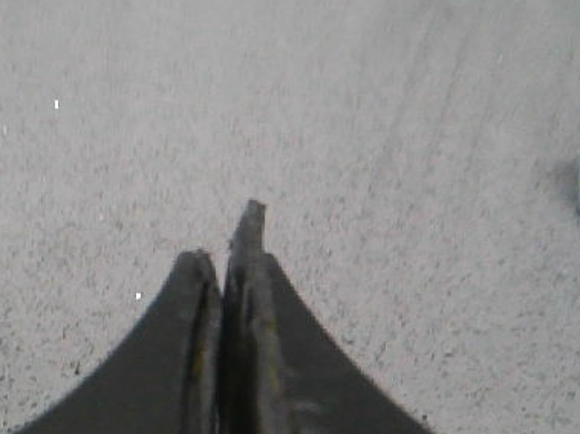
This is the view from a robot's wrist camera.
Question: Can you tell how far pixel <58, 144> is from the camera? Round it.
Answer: 50 cm

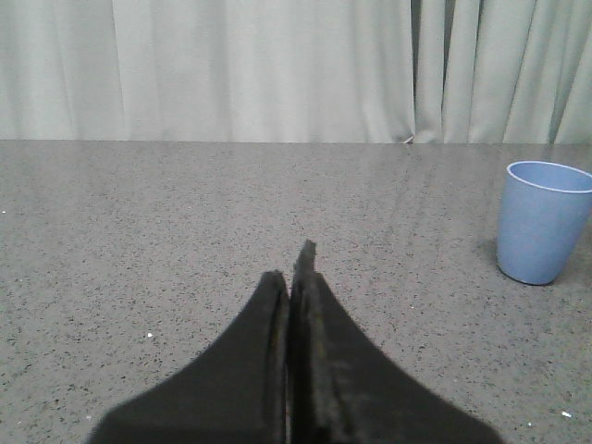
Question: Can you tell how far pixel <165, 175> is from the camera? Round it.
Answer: 68 cm

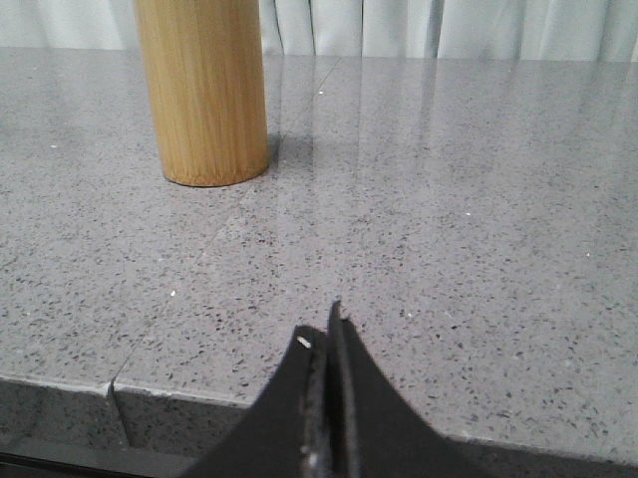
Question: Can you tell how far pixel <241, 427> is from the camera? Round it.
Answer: 7 cm

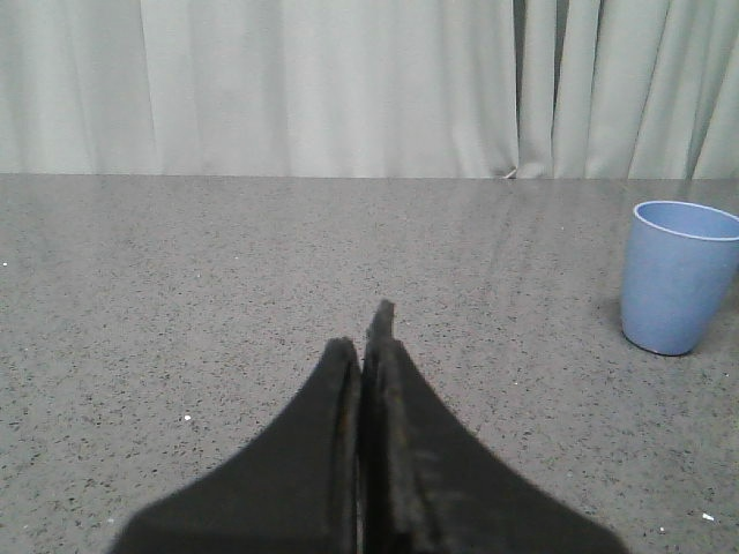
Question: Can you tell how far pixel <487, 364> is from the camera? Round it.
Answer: 43 cm

